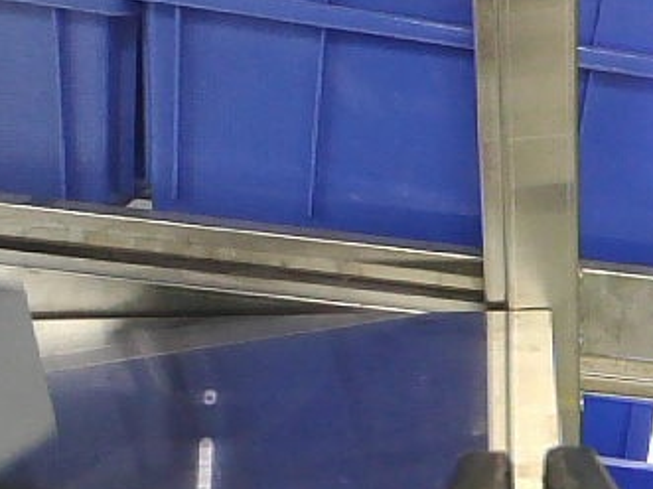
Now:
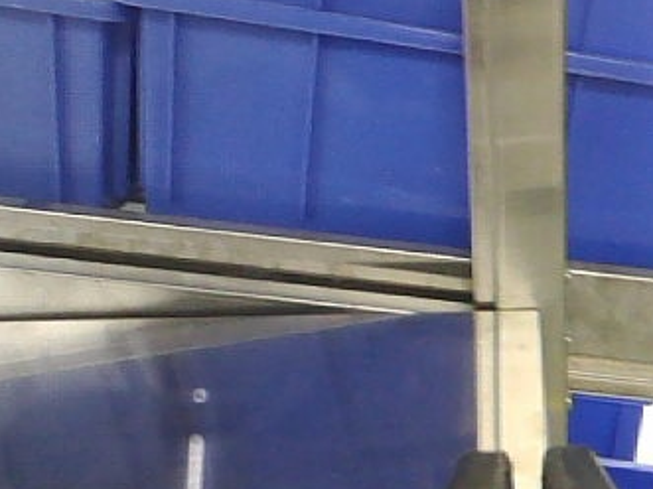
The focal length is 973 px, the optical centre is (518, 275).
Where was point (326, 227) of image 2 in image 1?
[334, 225]
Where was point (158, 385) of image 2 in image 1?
[166, 386]
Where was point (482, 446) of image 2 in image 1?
[491, 449]
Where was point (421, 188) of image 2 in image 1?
[430, 185]
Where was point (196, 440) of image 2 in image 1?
[206, 443]
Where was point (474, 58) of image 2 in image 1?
[484, 53]
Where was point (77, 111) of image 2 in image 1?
[83, 108]
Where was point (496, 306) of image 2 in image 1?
[507, 306]
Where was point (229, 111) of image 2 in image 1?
[237, 107]
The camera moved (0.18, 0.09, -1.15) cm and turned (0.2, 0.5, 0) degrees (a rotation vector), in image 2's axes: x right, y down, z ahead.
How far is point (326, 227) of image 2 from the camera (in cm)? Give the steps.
Match in image 1: (334, 225)
Lens distortion: small
Corrected for the turn = (334, 225) rotated by (-0.2, -0.5, 0) degrees = (325, 228)
Parallax in x = 325 - 326 = -1 px, too small to triangulate
Depth by eye: about 75.9 cm
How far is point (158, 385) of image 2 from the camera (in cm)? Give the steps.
Match in image 1: (166, 386)
Lens distortion: small
Corrected for the turn = (166, 386) rotated by (-0.2, -0.5, 0) degrees = (156, 390)
Parallax in y = 390 - 385 = 5 px, too small to triangulate
Depth by eye: about 57.5 cm
